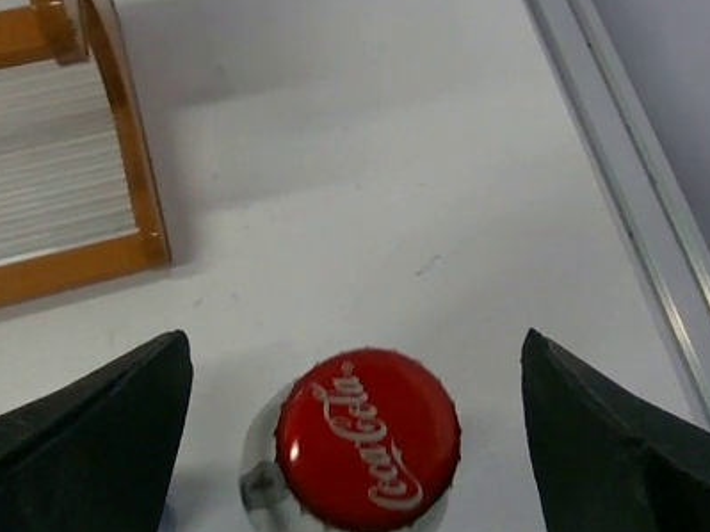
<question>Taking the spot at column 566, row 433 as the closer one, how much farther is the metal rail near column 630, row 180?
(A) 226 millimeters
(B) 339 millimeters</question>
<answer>(B) 339 millimeters</answer>
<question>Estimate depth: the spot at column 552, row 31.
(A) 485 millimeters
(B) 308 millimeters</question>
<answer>(A) 485 millimeters</answer>
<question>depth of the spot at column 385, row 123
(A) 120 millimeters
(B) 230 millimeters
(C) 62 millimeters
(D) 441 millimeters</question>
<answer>(D) 441 millimeters</answer>
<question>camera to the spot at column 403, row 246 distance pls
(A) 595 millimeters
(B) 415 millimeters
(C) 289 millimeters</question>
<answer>(B) 415 millimeters</answer>
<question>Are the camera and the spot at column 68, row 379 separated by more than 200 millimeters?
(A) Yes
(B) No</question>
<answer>(A) Yes</answer>
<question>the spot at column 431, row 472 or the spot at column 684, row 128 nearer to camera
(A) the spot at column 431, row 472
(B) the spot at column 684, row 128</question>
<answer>(A) the spot at column 431, row 472</answer>
